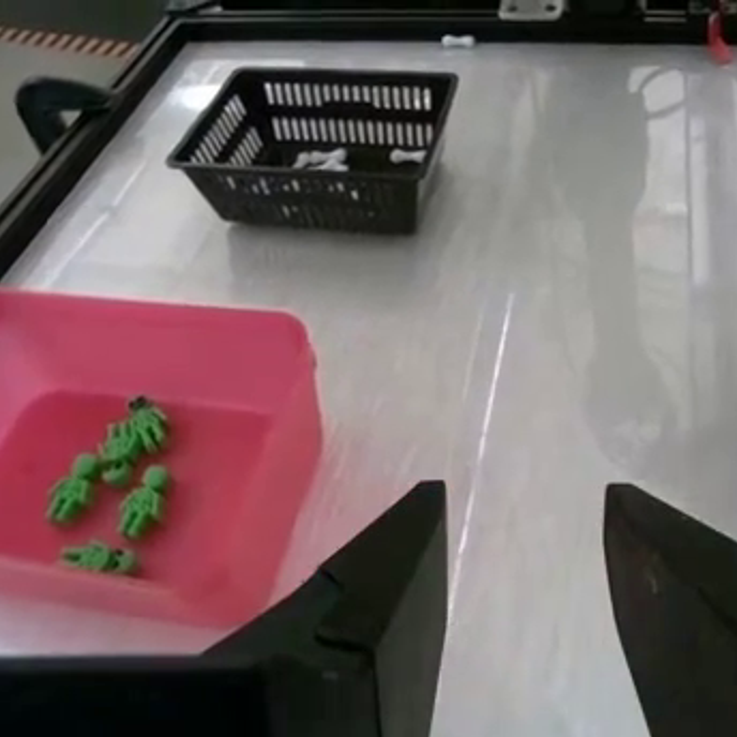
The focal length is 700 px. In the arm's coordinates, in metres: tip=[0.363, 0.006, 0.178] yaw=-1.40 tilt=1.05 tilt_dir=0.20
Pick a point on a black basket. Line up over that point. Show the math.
Black basket: at (279, 114)
Going straight down, the gripper lands: below the image
Error right in the image ≈ -0.147 m
Error up in the image ≈ 0.399 m
Image right, in the arm's axes = (cos(yaw), sin(yaw)) = (cos(-1.40), sin(-1.40)) = (0.170, -0.985)
Image up, in the arm's axes = (-sin(yaw), cos(yaw)) = (0.985, 0.170)
Move = error right × image right + error up × image up = -0.147 × (0.170, -0.985) + 0.399 × (0.985, 0.170) = (0.368, 0.213) m
Target = tip + move = (0.363, 0.006) + (0.368, 0.213) = (0.731, 0.219) m
Length of the move = √(0.368² + 0.213²) = 0.425 m
Lined up to begin with (within 0.02 m)? 0.425 ≥ 0.02, so no
